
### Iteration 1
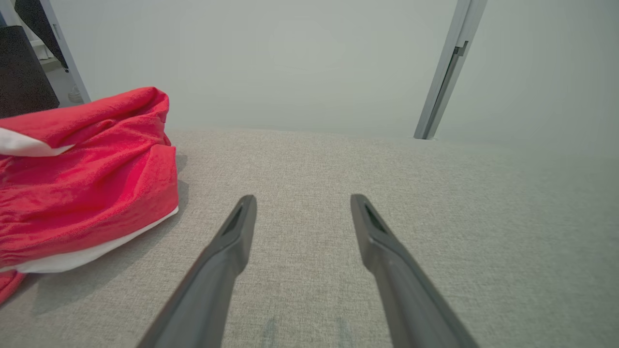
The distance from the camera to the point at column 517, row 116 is 26.2 in.
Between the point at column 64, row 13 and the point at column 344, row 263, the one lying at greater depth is the point at column 64, row 13.
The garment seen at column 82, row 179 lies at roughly 6.3 in from the camera.

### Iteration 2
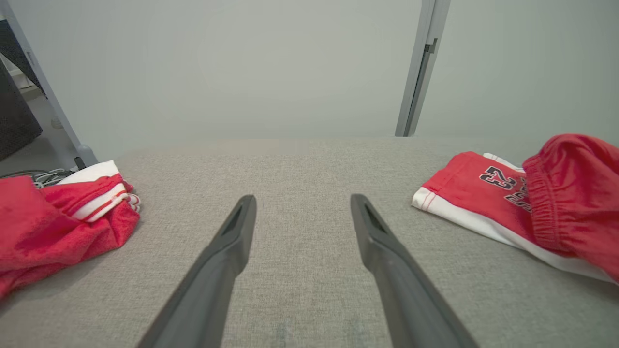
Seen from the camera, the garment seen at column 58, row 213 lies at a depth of 7.2 in.

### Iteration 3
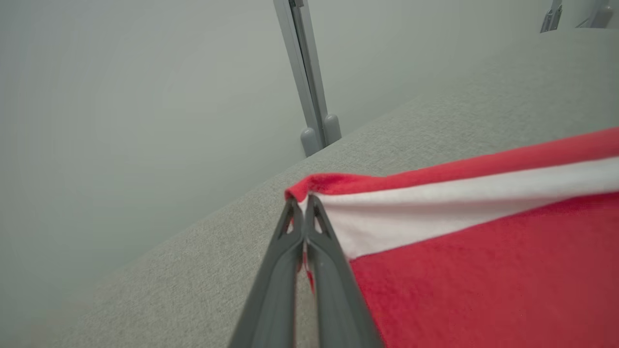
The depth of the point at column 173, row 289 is 7.2 in.
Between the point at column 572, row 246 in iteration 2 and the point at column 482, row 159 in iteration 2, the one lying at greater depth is the point at column 482, row 159 in iteration 2.
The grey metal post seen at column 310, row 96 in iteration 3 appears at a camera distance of 21.1 in.
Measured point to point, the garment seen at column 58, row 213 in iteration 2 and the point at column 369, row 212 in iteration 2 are 9.6 in apart.
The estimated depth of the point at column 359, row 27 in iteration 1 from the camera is 21.5 in.
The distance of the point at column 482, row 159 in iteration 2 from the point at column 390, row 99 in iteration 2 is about 16.9 in.
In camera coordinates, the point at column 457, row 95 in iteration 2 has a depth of 26.4 in.
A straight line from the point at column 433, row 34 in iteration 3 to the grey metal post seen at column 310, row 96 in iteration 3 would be 15.7 in long.
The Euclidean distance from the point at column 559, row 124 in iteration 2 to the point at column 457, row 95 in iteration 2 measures 14.6 in.
